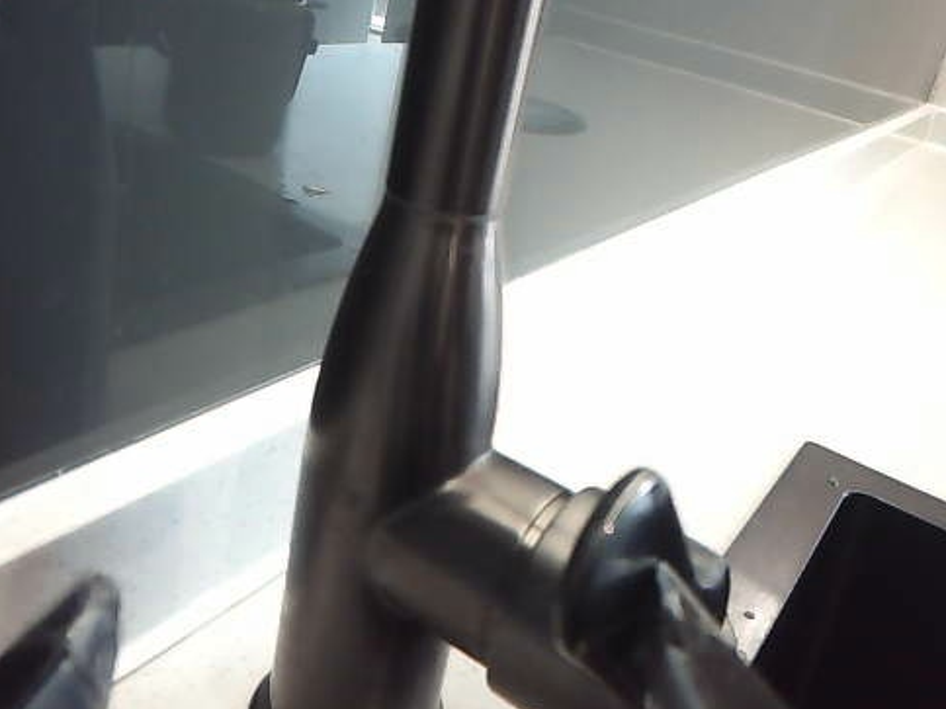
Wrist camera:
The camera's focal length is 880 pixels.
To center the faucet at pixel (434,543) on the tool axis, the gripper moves 0.002 meters to the right and 0.057 meters down.
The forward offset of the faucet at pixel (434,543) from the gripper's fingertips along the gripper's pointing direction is 0.061 meters.
